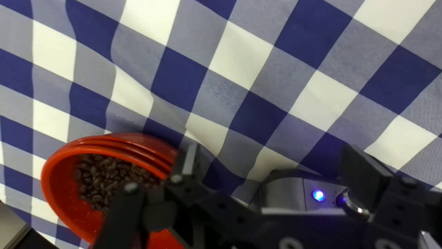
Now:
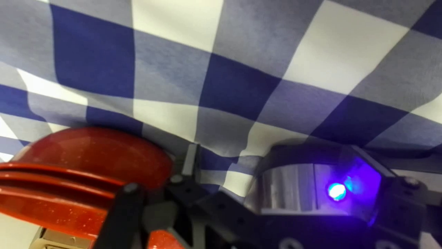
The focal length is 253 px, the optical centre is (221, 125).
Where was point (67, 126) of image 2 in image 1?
[121, 133]
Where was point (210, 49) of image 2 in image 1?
[248, 88]
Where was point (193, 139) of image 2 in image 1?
[217, 155]
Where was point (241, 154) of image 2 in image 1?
[248, 175]
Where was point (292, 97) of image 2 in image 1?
[292, 128]
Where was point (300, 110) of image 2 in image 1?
[296, 139]
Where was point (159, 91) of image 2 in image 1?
[206, 112]
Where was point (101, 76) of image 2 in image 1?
[173, 95]
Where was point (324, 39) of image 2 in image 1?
[314, 92]
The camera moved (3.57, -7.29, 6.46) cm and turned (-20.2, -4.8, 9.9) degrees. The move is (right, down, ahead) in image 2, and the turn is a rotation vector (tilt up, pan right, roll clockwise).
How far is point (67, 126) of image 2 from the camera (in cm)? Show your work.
In image 1: (121, 133)
Lens distortion: small
Without the rotation = (121, 133) rotated by (20.2, 4.8, -9.9) degrees = (136, 58)
Shift in x = 136 − 67 = 69 px
Pixels from centre = 136 − 221 = -85 px
Depth = (focal length × move right − pixels from centre × move ahead) ÷ shift = (253 × 3.57 − (-85) × 6.46) ÷ 69 = (903.21 − (-549.1)) ÷ 69 = 1452.31 ÷ 69 = 21.0 cm
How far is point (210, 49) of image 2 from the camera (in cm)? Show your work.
In image 1: (248, 88)
Lens distortion: small
Without the rotation = (248, 88) rotated by (20.2, 4.8, -9.9) degrees = (258, -20)
Shift in y = -20 − 49 = -69 px
Pixels from centre = -20 − 125 = -145 px
Depth = (focal length × move down − pixels from centre × move ahead) ÷ shift = (253 × (-7.29) − (-145) × 6.46) ÷ (-69) = (-1844.37 − (-936.7)) ÷ (-69) = -907.67 ÷ (-69) = 13.2 cm
